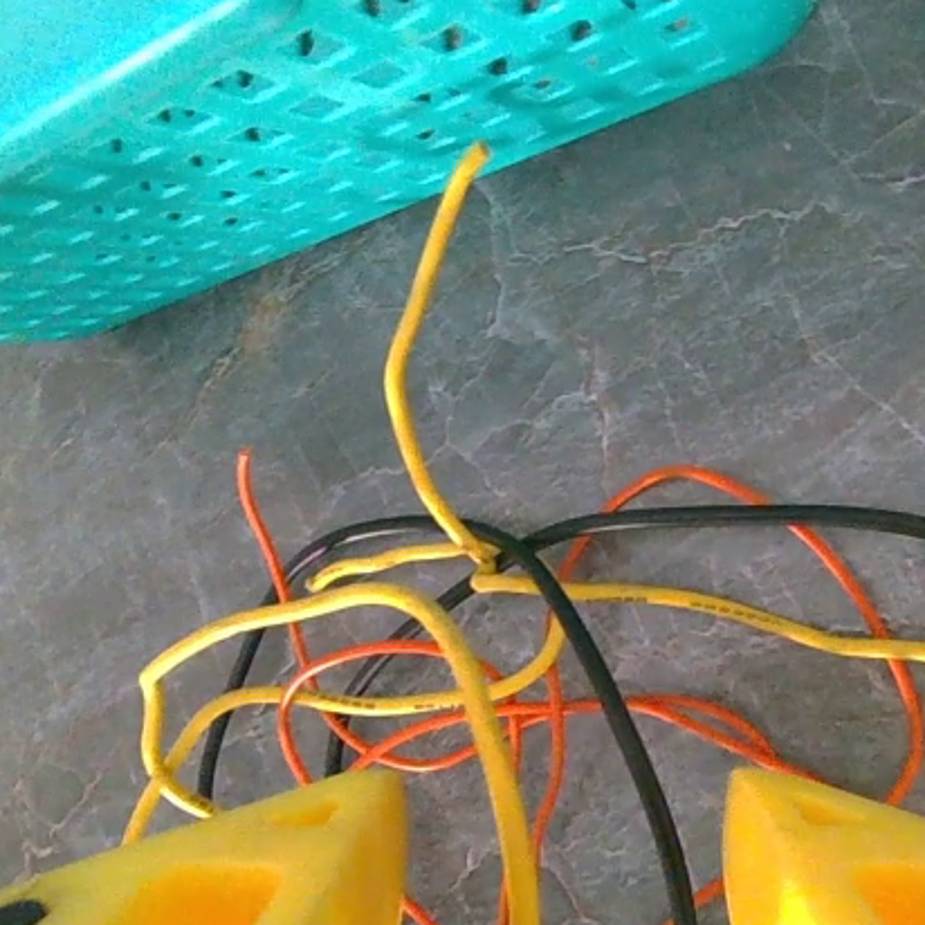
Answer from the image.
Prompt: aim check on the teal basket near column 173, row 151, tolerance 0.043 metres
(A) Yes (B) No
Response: B

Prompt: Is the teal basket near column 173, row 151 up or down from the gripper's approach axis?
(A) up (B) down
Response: A

